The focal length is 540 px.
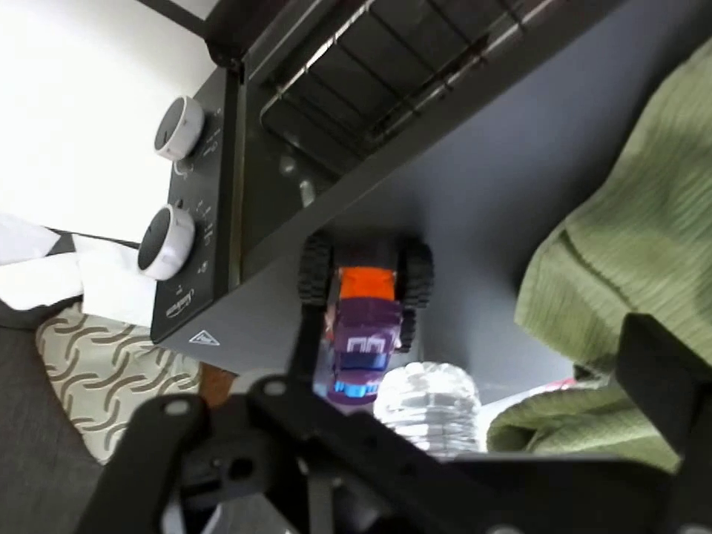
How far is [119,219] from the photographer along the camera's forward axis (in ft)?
1.75

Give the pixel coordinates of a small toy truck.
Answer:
(366, 316)

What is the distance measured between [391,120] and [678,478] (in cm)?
29.2

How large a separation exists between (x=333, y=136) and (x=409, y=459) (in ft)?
0.97

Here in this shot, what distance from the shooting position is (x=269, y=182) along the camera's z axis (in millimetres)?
318

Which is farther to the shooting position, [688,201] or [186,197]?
[186,197]

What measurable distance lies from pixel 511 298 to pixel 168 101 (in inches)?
11.86

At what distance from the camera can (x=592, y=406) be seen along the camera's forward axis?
227 mm

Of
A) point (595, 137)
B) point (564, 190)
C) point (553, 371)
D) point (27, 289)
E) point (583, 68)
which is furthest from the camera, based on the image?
point (27, 289)

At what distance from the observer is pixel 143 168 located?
18.79 inches

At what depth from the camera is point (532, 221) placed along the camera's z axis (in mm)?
215

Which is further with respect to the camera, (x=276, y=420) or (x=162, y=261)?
(x=162, y=261)

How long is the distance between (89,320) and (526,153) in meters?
1.31

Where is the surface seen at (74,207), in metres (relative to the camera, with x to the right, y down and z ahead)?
(-0.264, -0.056, 0.521)

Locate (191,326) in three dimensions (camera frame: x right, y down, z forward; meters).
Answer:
(-0.086, 0.031, 0.288)

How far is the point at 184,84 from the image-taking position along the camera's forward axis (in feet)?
1.33

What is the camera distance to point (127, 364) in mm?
1276

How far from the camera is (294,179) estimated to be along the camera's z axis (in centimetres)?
33.3
